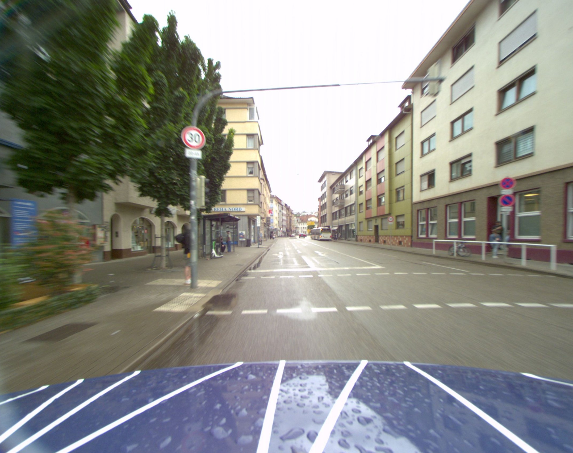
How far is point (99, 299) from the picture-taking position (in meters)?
5.91

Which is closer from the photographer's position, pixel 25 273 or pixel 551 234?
pixel 25 273

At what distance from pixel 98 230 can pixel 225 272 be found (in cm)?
681

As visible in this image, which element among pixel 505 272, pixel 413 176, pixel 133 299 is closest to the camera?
pixel 133 299

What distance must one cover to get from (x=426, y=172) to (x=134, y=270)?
23429 mm

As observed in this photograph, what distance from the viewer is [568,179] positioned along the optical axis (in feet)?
36.4

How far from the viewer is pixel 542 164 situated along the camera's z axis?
12302 millimetres

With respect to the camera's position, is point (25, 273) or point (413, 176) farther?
point (413, 176)

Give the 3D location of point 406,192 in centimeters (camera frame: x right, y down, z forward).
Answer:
(1249, -350, 2552)

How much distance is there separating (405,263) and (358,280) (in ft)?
18.1

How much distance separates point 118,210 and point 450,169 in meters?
22.8

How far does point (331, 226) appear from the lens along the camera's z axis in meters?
63.9

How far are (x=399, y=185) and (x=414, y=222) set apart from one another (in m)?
4.97

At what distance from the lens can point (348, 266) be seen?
1167 cm

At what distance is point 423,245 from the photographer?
22.2m

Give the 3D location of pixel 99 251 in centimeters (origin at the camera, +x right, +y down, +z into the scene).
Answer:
(-394, 53, 503)

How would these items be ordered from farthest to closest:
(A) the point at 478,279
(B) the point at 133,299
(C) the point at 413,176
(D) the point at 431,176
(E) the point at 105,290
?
(C) the point at 413,176, (D) the point at 431,176, (A) the point at 478,279, (E) the point at 105,290, (B) the point at 133,299

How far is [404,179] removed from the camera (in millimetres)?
26210

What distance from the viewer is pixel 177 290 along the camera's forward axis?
7.02 metres

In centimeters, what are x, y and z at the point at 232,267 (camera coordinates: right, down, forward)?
(-259, 199, 1157)

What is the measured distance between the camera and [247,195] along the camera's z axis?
28010mm

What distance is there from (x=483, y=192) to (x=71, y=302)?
67.2ft

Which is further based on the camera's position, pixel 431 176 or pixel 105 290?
pixel 431 176
